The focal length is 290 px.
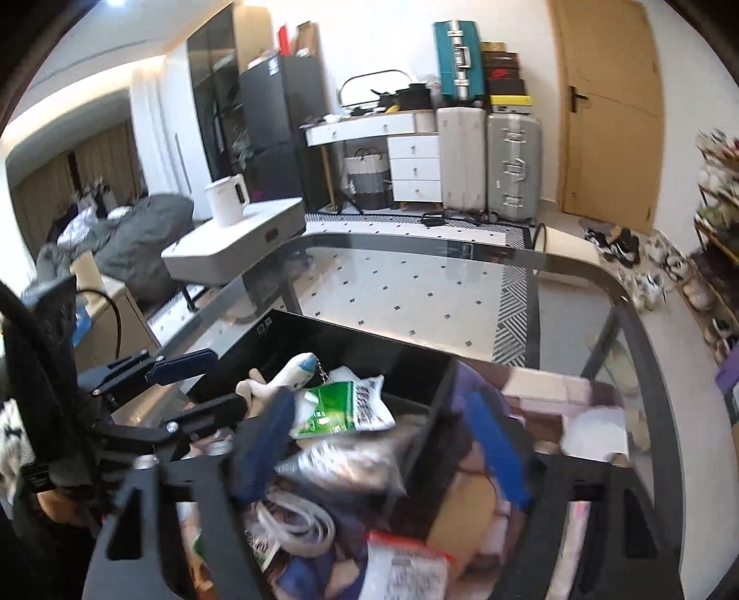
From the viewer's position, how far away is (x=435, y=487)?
184mm

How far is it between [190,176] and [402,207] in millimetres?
2571

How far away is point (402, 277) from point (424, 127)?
1.57m

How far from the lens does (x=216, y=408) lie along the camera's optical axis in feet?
0.43

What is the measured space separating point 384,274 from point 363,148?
2.04m

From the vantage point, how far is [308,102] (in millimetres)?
1724

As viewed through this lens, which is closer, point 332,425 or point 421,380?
point 332,425

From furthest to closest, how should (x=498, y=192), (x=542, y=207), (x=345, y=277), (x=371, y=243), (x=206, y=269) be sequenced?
(x=542, y=207), (x=498, y=192), (x=206, y=269), (x=371, y=243), (x=345, y=277)

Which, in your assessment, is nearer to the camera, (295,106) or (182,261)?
(182,261)

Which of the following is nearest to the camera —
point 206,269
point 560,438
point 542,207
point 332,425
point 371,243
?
point 332,425

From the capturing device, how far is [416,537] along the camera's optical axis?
0.506 ft

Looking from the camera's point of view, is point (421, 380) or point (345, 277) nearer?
point (421, 380)

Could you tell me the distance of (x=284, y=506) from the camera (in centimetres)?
16.3

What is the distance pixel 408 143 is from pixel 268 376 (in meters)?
1.81

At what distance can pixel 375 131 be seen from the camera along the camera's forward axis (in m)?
1.59

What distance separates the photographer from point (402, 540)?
14.4cm

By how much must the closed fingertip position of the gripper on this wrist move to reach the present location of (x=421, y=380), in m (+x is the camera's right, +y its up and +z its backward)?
(0.028, -0.011, -0.085)

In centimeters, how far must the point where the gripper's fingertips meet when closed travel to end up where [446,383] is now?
5.7

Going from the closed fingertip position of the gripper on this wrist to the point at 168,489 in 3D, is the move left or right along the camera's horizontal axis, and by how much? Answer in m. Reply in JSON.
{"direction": "left", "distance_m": 0.064}

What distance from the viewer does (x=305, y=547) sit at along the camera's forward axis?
0.14 meters

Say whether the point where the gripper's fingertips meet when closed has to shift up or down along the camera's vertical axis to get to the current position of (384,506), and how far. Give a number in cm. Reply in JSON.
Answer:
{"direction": "down", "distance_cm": 5.7}

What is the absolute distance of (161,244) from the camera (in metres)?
1.29

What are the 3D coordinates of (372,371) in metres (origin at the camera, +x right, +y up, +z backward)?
(-0.009, -0.044, -0.234)

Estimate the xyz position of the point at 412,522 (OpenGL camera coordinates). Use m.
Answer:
(0.020, -0.145, -0.164)

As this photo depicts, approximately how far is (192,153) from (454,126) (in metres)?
2.76

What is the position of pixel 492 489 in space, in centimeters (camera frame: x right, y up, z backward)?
(8.2, -12.8, -17.6)

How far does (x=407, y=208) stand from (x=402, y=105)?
77.4 centimetres
